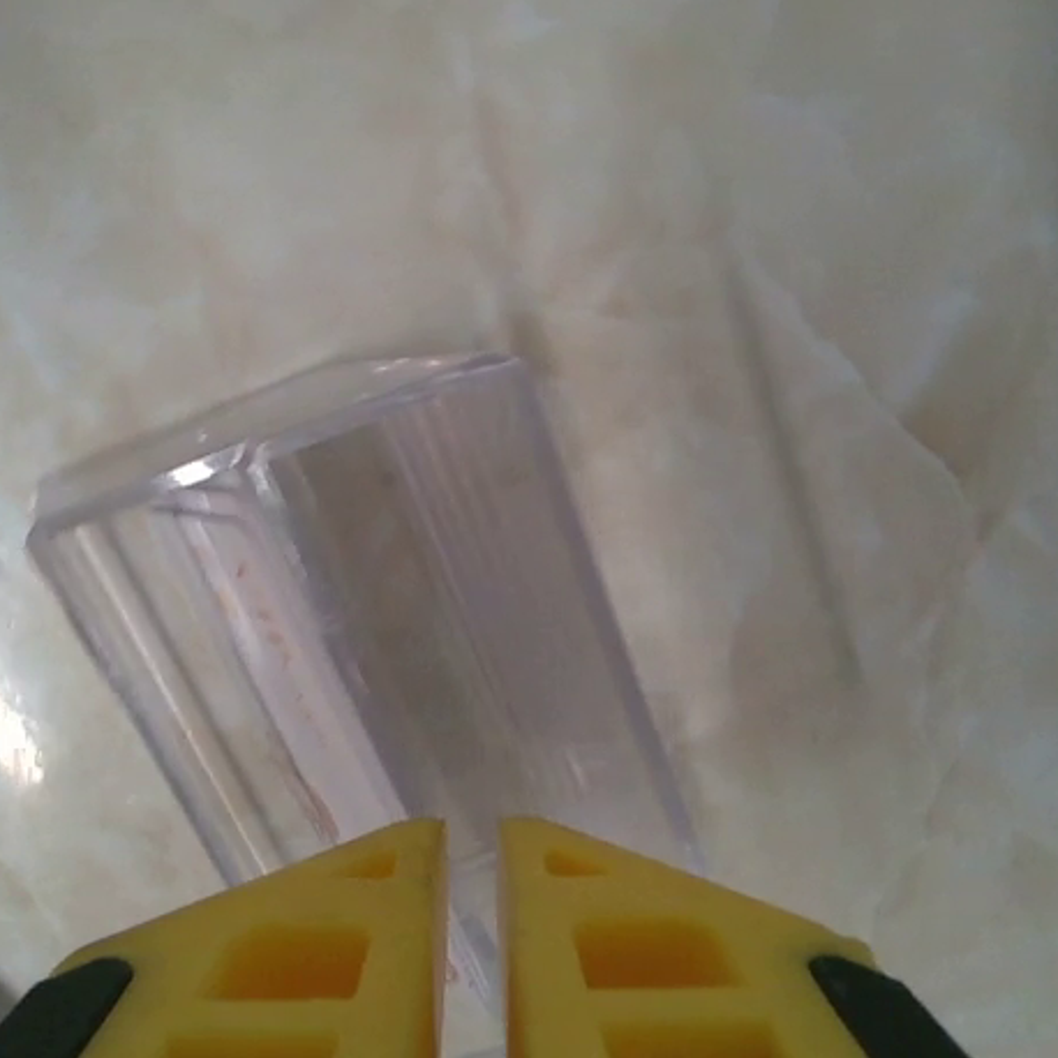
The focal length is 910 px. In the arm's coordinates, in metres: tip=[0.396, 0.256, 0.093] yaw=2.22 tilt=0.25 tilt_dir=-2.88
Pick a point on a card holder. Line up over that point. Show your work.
Card holder: at (446, 578)
Where the gripper would land: (430, 609)
Gap right in the picture ≈ 0.003 m
Gap up in the picture ≈ 0.006 m
Picture right, in the arm's axes = (cos(yaw), sin(yaw)) = (cos(2.22), sin(2.22)) = (-0.605, 0.797)
Picture up, in the arm's axes = (-sin(yaw), cos(yaw)) = (-0.797, -0.605)
Move = gap right × picture right + gap up × picture up = 0.003 × (-0.605, 0.797) + 0.006 × (-0.797, -0.605) = (-0.007, -0.001) m
Target = tip + move = (0.396, 0.256) + (-0.007, -0.001) = (0.389, 0.255) m
Length of the move = √((-0.007)² + (-0.001)²) = 0.007 m
Already lined up (within 0.02 m)? 0.007 < 0.02, so yes
